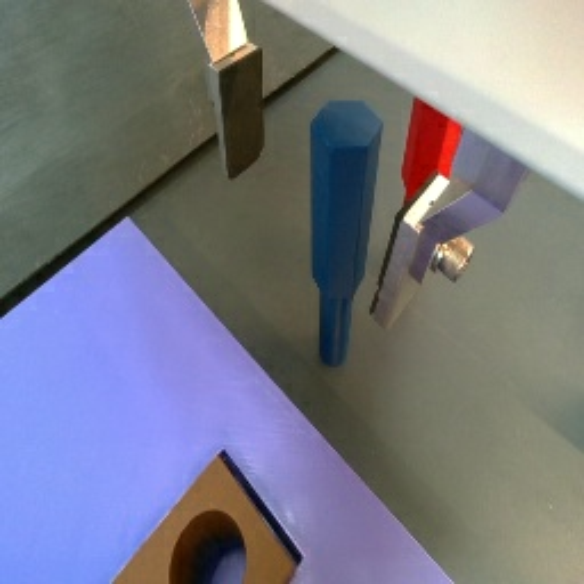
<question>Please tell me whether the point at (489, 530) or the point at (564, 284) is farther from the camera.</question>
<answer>point at (564, 284)</answer>
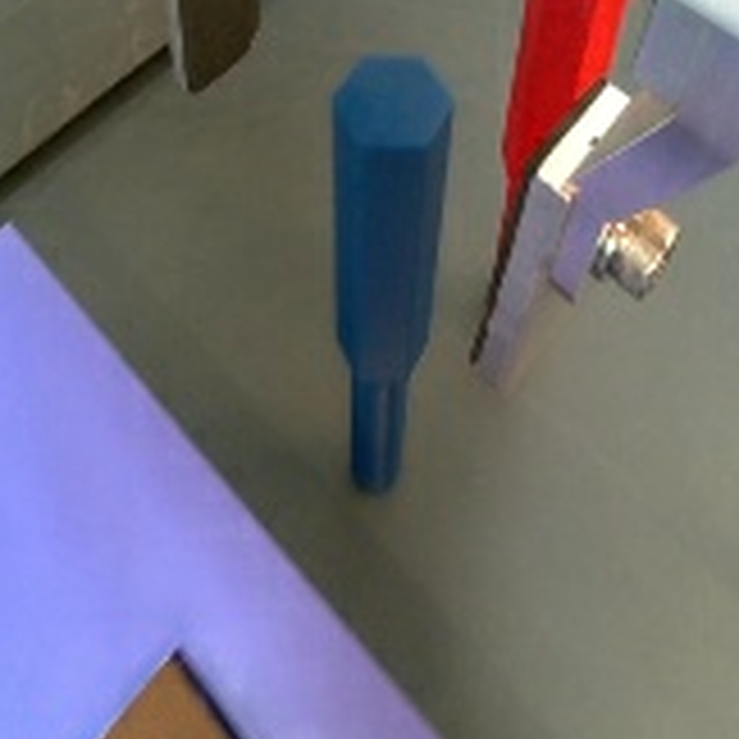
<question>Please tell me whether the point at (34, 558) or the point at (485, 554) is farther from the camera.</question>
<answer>point at (485, 554)</answer>
